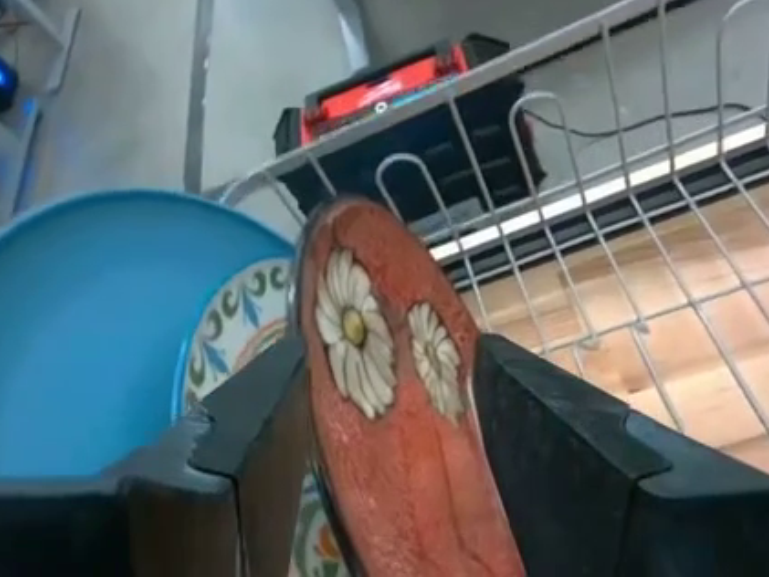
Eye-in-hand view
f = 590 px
Should a centred tool travel towards or away from the right side of the frame to grab the large blue plate at x=61, y=340?
Away from

Moving sideways at a steady speed, the teal-white patterned plate at x=234, y=322 would exit the picture quickest by heading which way, left or right?
Left

